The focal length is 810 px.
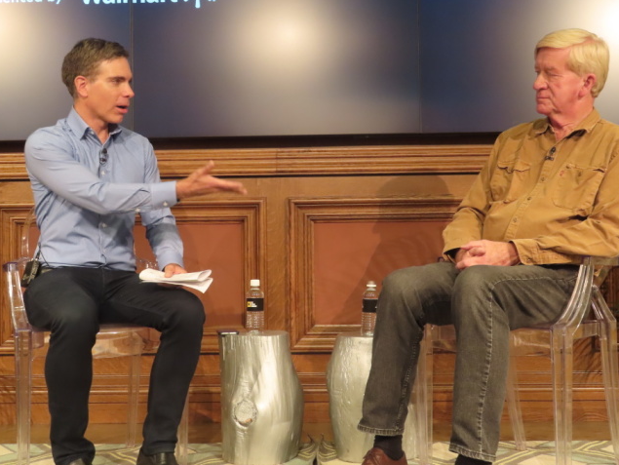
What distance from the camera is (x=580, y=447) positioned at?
2.78m

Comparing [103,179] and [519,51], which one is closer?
[103,179]

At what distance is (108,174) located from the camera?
8.79 feet

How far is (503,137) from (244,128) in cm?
122

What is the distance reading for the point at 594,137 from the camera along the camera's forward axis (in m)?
2.52

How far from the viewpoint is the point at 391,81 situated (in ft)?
11.5

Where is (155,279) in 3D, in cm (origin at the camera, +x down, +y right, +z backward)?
(14, -47, -245)

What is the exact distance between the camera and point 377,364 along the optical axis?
233 cm

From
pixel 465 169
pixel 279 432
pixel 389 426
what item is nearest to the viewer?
pixel 389 426

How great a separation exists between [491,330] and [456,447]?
32cm

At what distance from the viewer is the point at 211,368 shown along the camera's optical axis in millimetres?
3338

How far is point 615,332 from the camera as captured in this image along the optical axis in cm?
256

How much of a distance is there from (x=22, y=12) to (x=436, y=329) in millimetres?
2345

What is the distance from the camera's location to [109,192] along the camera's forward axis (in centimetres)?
245

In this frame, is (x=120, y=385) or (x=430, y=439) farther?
(x=120, y=385)

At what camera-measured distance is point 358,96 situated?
351 centimetres

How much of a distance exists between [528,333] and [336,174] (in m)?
1.16

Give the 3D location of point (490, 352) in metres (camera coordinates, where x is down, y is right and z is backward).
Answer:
(0.32, 0.48, -2.15)

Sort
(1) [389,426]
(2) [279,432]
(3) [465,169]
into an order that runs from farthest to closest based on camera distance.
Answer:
(3) [465,169] → (2) [279,432] → (1) [389,426]

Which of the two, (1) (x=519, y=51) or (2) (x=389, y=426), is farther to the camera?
(1) (x=519, y=51)

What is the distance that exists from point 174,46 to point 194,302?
1503 millimetres

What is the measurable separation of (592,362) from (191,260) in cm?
169

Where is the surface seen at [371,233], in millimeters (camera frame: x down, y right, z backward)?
(4, 257, -3324)
